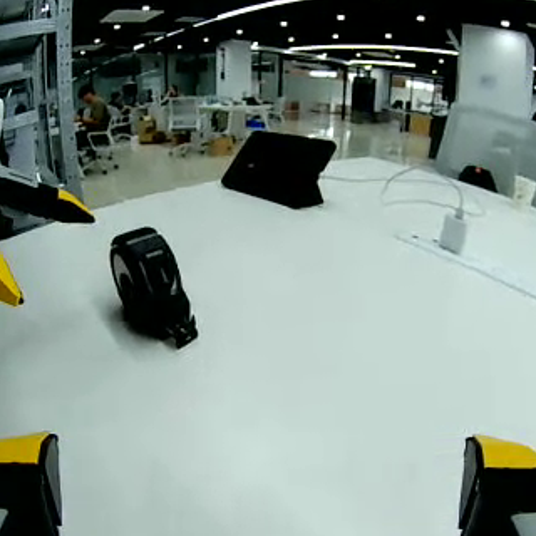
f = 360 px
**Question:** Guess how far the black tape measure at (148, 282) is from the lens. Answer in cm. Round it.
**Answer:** 29

